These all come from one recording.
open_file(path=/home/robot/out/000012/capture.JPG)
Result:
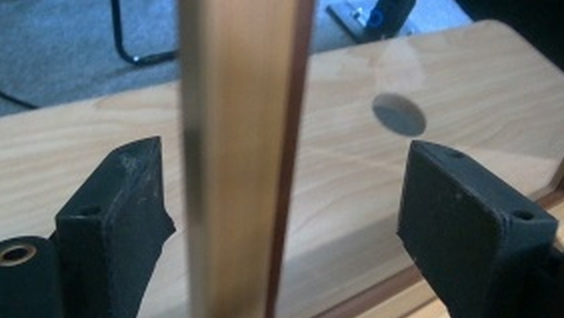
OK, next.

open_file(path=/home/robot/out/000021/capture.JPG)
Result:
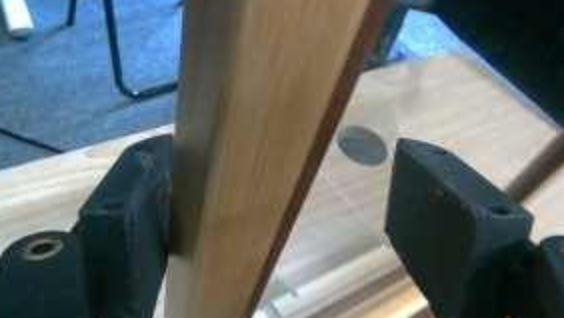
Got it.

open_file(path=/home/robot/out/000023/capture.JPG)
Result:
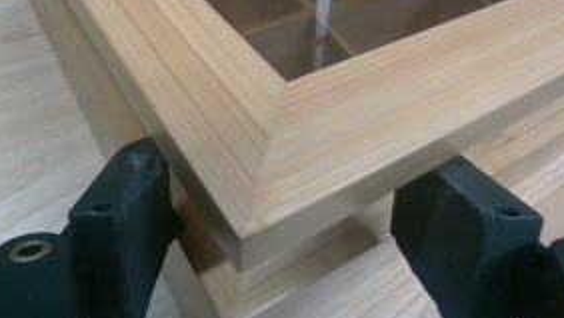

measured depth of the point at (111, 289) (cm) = 7
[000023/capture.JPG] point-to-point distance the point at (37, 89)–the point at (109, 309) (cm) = 17
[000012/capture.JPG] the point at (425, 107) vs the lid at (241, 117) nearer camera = lid at (241, 117)
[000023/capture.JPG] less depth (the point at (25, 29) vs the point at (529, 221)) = point at (529, 221)
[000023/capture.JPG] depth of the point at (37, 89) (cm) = 21
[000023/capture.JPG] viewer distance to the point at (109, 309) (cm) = 7
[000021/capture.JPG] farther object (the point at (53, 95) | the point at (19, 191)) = point at (53, 95)
